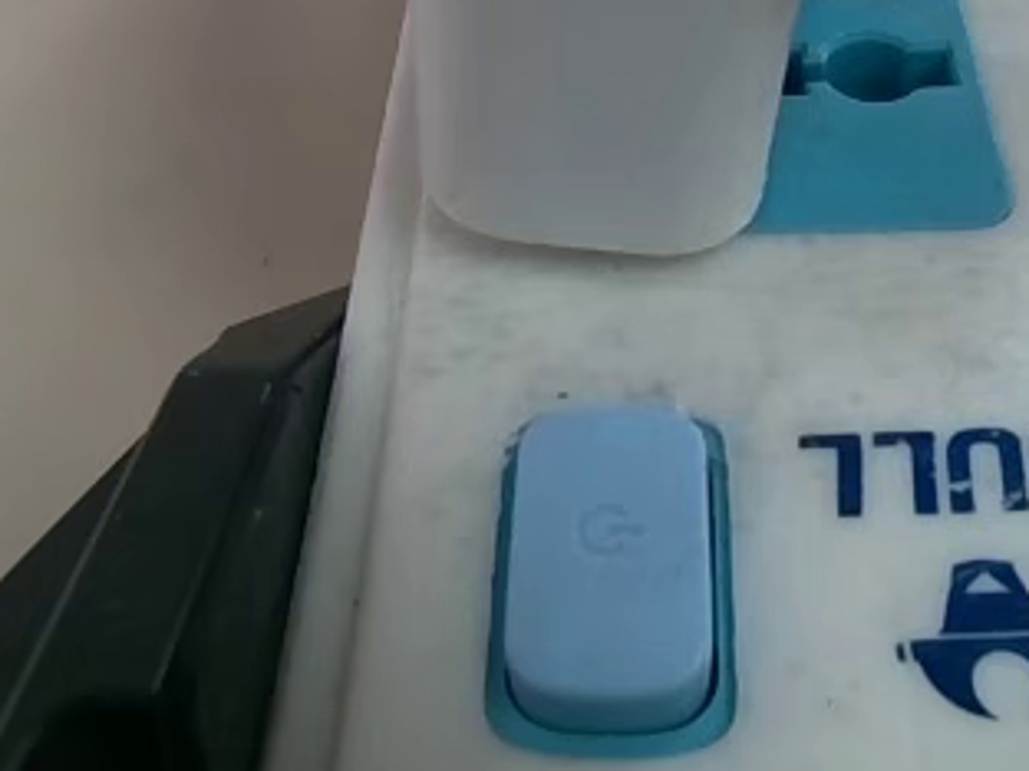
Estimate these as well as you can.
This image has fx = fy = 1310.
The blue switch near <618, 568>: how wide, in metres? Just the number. 0.012
